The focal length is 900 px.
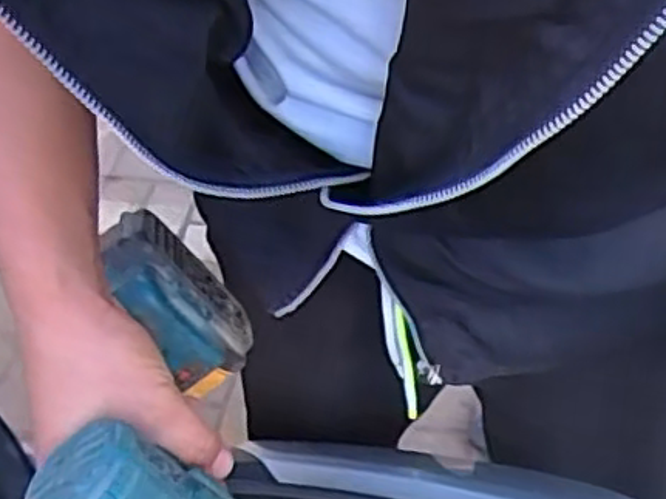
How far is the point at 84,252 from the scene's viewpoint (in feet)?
1.400

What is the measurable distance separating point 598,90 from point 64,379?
0.272 m

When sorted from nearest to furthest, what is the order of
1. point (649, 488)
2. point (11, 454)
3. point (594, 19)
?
point (594, 19) → point (649, 488) → point (11, 454)

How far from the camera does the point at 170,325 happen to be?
0.512 metres

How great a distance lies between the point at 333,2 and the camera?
13.98 inches

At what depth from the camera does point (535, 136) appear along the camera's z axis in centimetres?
26.1

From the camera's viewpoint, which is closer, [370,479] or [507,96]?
[507,96]

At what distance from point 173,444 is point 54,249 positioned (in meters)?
0.104

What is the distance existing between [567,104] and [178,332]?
0.318 m

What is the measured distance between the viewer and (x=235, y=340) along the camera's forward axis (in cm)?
56.0

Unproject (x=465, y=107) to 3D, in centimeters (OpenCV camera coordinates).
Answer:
(4.3, -4.6, 28.7)

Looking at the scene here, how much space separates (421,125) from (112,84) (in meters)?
0.105

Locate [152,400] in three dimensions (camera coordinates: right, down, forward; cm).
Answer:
(-8.3, 7.0, 42.0)

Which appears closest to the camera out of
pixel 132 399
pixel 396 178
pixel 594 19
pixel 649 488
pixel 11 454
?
pixel 594 19

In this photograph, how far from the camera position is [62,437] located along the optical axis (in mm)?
405

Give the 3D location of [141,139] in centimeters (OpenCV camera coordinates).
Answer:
(-6.7, -3.8, 32.1)

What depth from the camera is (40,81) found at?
1.381ft

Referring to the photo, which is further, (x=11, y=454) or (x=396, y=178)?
(x=11, y=454)

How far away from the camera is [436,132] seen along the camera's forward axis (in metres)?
0.311

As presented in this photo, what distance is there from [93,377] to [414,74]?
0.207 meters

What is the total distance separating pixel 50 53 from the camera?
29.2cm

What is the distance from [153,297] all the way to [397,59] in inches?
10.05

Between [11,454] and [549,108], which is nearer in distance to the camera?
[549,108]
